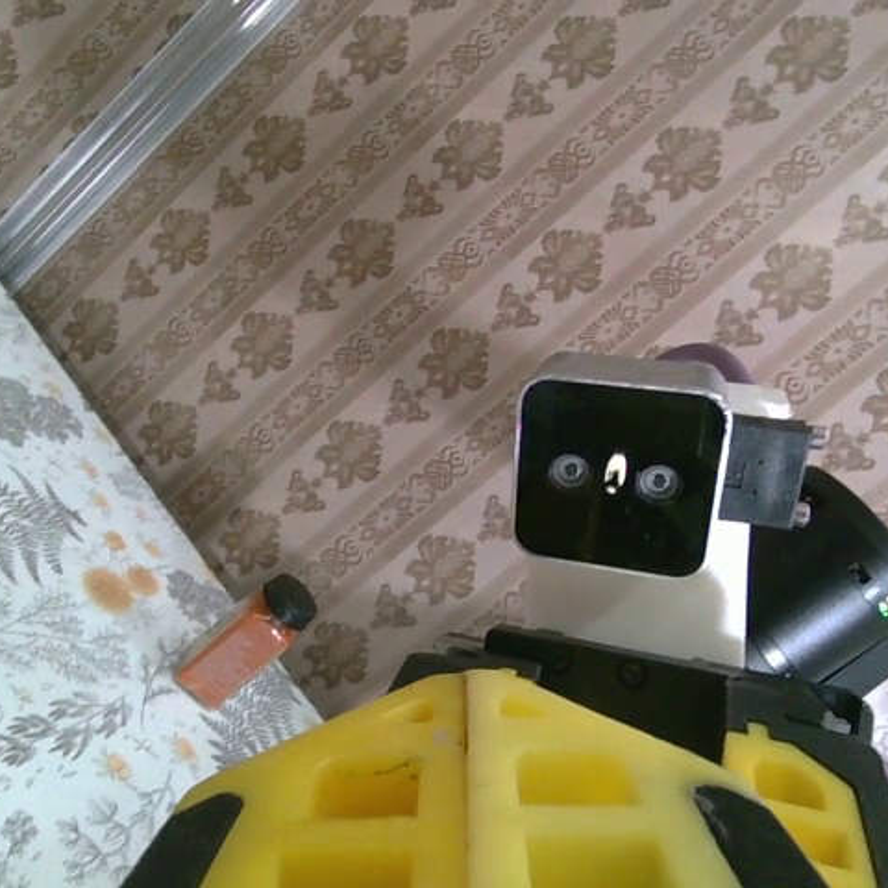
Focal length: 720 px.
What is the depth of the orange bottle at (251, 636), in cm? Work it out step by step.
Real span ≈ 11.3 cm
Edge pixels: (189, 692), (306, 588)
Apparent span = sqrt((306 - 189)^2 + (692 - 588)^2) = 157 px
Depth = focal length * real span / apparent span = 720 * 11.3 / 157 = 51.8 cm
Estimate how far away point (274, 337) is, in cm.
71.2
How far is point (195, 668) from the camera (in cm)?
51.9
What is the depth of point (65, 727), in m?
0.420
